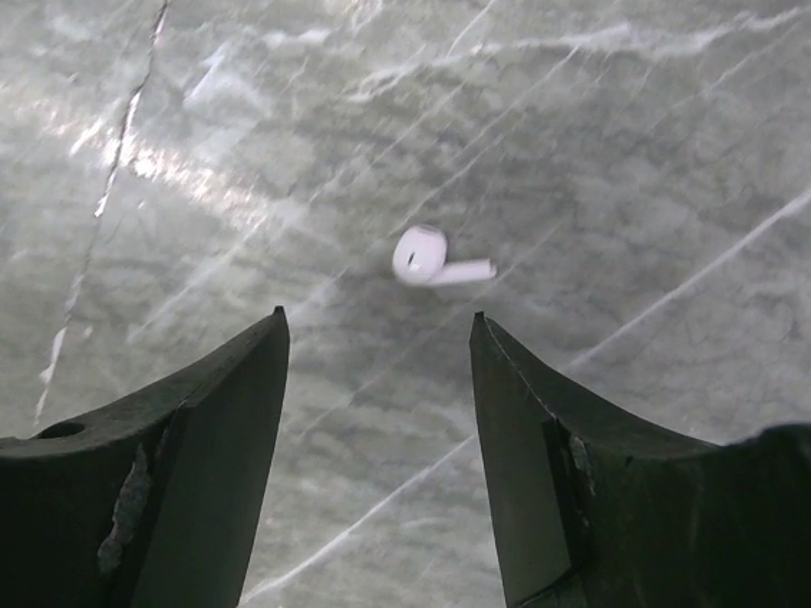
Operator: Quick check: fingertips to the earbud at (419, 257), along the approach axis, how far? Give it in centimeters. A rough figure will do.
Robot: 3 centimeters along the approach axis.
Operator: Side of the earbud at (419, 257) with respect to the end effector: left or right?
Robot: Right, as far as I can tell.
